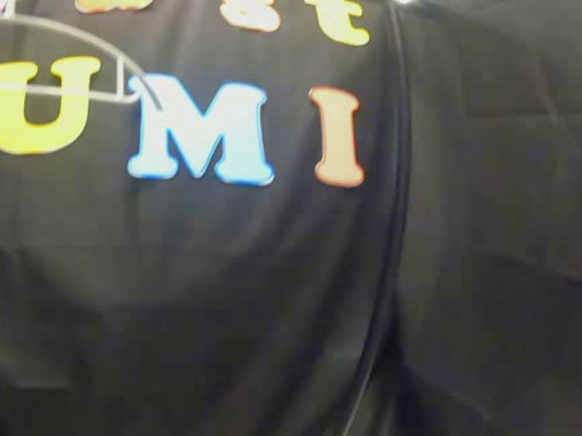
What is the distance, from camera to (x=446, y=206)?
40.84 inches

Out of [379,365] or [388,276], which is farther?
[379,365]

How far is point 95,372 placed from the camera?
0.876 m

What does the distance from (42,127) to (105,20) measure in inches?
16.21

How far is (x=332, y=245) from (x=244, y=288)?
0.263 metres

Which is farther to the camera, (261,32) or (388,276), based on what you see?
(261,32)

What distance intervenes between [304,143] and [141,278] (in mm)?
568

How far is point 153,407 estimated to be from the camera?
0.946 m

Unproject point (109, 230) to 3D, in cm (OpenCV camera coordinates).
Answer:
(-41.3, 2.8, 91.6)

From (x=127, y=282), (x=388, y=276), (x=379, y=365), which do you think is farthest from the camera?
(x=379, y=365)

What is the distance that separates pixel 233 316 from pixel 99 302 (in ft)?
1.094

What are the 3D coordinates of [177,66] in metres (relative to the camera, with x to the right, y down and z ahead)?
(-0.252, -0.454, 1.037)

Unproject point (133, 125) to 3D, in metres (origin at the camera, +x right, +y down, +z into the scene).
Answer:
(-0.357, -0.263, 0.965)

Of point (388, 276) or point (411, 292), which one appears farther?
point (411, 292)

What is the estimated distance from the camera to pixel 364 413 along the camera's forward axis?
1150mm

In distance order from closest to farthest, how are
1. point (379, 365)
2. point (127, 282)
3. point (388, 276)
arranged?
1. point (388, 276)
2. point (127, 282)
3. point (379, 365)

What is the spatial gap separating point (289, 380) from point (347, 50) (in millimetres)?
1073

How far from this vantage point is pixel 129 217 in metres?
0.936

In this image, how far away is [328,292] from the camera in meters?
1.124

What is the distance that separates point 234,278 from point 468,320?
0.577 metres

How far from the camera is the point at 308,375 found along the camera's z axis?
1.143 m

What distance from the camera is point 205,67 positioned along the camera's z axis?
1.058 m

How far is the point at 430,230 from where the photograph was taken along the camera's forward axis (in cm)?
107.7
